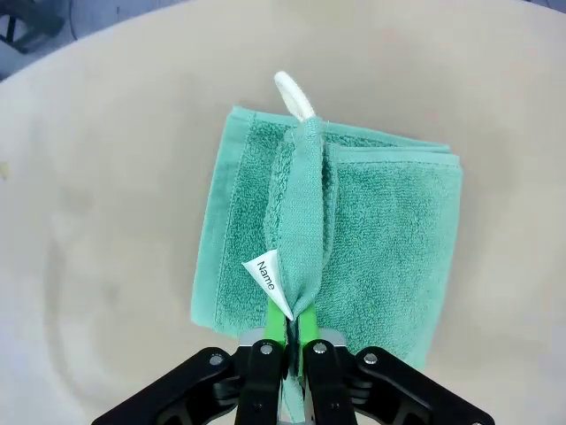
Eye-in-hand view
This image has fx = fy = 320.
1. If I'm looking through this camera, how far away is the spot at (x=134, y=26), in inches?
8.5 in
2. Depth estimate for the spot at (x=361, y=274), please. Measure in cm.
20.1 cm
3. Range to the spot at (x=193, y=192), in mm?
233 mm
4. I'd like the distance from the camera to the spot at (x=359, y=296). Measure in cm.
20.3 cm
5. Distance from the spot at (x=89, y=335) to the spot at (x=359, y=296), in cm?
25.7 cm
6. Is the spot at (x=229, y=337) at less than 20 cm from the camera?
no
